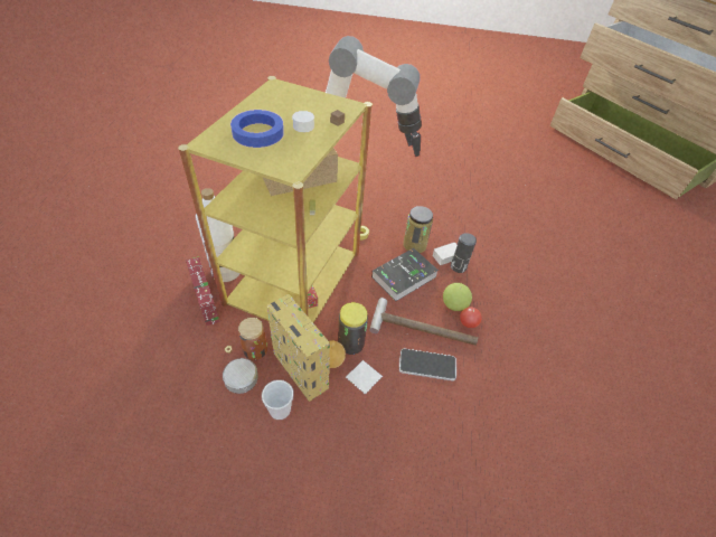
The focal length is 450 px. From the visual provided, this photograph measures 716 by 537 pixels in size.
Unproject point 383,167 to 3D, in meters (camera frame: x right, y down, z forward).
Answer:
(0.101, -0.405, 1.805)

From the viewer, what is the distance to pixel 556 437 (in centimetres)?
110.7

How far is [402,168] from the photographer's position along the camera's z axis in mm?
1807

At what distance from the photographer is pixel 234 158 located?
2.979 ft

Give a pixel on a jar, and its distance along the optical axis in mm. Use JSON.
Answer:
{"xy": [253, 338], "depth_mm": 1122}

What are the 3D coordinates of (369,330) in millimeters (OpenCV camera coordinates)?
(33, 175, 1273)

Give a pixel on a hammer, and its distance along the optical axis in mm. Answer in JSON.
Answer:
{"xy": [415, 324], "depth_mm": 1277}

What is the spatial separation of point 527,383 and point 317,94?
92.1 centimetres

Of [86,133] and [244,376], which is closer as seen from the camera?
[244,376]

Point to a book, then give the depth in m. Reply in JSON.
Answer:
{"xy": [404, 274], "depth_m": 1.388}

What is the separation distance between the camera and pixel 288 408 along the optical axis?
1.061 metres

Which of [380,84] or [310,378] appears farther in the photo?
[380,84]

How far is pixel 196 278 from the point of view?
1.256 m

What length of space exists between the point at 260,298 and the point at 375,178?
0.708 meters

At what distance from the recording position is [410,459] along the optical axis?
41.42 inches

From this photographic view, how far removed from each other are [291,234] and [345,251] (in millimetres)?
467

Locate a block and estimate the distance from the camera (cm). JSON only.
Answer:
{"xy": [444, 253], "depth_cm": 146.4}

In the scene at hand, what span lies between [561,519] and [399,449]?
37.5cm

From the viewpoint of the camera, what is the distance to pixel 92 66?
2.212 meters

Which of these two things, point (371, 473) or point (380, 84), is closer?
point (371, 473)

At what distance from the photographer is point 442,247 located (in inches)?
58.27
